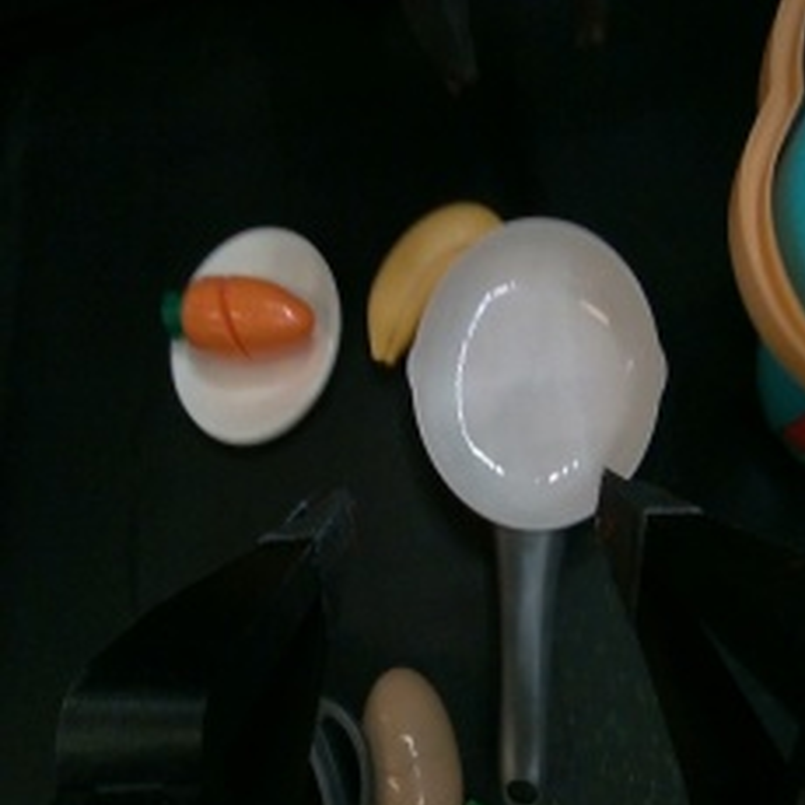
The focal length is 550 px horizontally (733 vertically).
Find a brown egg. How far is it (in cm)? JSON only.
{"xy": [418, 778], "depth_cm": 21.8}
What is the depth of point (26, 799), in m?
0.27
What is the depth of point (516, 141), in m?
0.34
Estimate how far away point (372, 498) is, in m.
0.28
